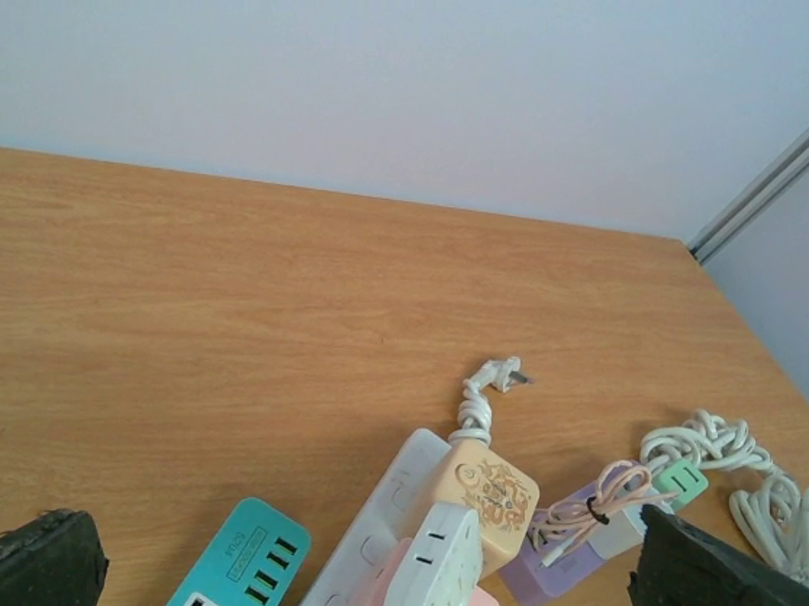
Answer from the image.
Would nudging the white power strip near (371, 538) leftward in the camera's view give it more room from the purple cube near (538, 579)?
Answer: yes
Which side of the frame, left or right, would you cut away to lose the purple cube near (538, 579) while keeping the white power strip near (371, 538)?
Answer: right
